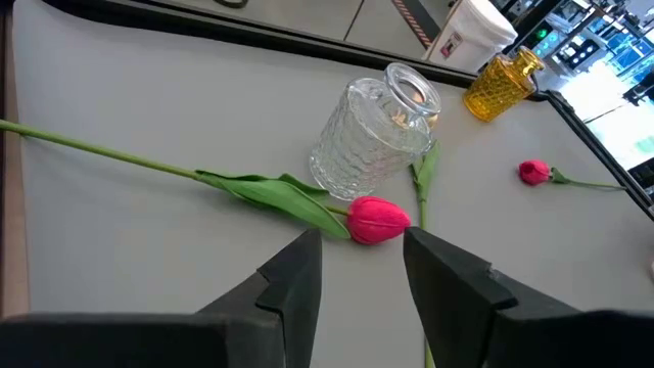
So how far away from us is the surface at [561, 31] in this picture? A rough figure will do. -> around 4399 mm
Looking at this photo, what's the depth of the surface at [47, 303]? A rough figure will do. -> around 139 mm
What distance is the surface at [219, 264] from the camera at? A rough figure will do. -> around 188 mm
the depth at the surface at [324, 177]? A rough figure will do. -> around 264 mm
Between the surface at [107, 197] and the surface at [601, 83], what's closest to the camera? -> the surface at [107, 197]
